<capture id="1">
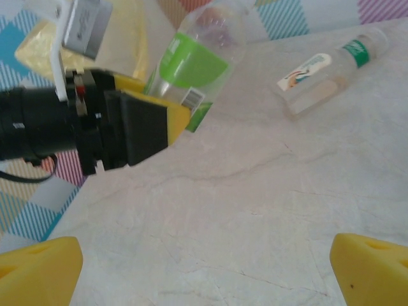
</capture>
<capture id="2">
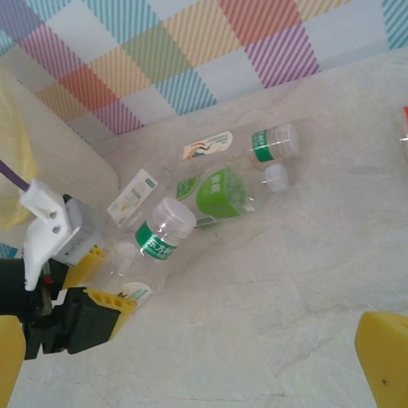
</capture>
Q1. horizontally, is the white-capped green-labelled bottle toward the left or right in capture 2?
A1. left

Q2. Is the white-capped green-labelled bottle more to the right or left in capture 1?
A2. right

